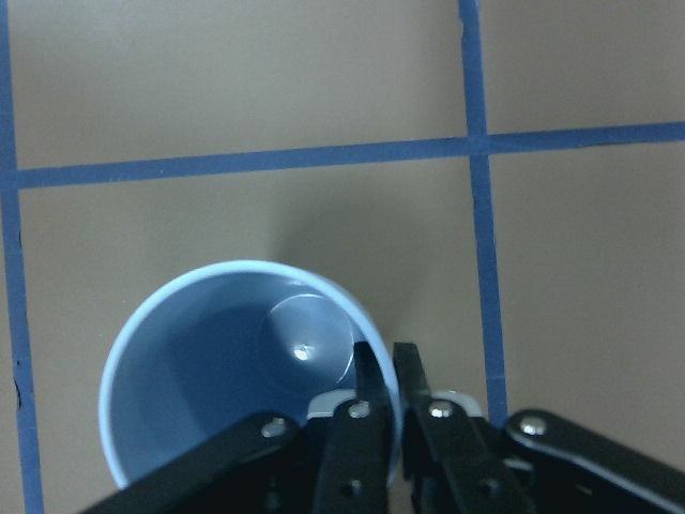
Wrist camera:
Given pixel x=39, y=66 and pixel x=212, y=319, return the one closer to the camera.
pixel x=212, y=319
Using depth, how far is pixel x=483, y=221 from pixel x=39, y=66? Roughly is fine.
235 mm
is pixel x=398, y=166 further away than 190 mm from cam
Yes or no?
yes
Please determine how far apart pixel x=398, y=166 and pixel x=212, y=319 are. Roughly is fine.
118 mm
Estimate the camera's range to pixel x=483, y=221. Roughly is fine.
248 mm
